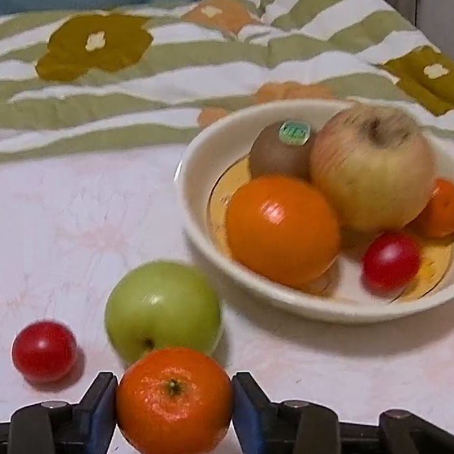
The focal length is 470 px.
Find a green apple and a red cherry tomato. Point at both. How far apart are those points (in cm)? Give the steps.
Green apple: pixel (162, 308), depth ≈ 20.2 cm
Red cherry tomato: pixel (44, 351), depth ≈ 21.9 cm
Difference across the image ≈ 6.2 cm
Depth difference = 21.9 - 20.2 = 1.7 cm
Total distance = √(difference across the image² + depth difference²) = √(6.2² + 1.7²) = 6.4 cm
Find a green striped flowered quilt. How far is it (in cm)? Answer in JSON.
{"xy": [102, 68], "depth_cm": 83.7}
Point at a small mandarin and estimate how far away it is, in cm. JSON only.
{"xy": [173, 402], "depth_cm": 12.1}
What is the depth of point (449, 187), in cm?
24.4
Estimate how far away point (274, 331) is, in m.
0.24
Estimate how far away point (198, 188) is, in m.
0.29
